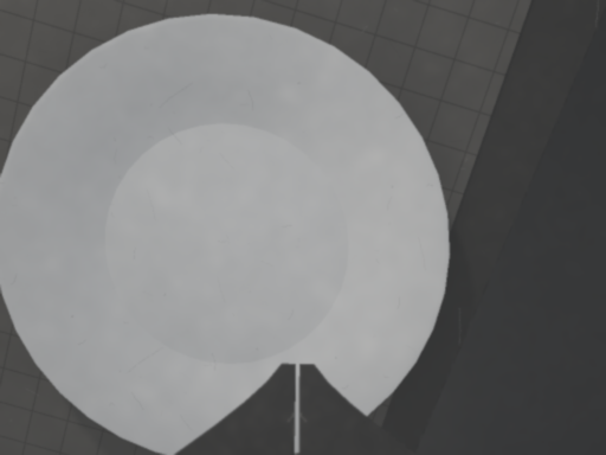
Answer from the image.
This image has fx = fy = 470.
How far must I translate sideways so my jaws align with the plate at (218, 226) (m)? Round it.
0.05 meters to the left.
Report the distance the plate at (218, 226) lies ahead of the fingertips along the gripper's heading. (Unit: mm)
Around 172 millimeters.
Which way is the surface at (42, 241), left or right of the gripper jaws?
Left.
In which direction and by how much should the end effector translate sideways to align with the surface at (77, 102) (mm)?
116 millimeters to the left.
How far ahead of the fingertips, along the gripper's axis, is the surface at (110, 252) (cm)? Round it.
Around 17 centimeters.
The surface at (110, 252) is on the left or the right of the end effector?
Left.
